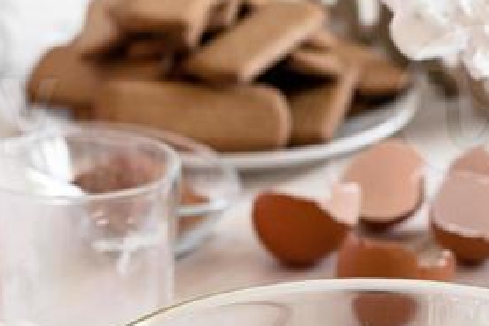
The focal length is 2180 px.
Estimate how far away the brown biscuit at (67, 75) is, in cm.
122.9
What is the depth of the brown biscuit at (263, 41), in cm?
118.0
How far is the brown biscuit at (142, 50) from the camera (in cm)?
121.7
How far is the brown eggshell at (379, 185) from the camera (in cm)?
109.2
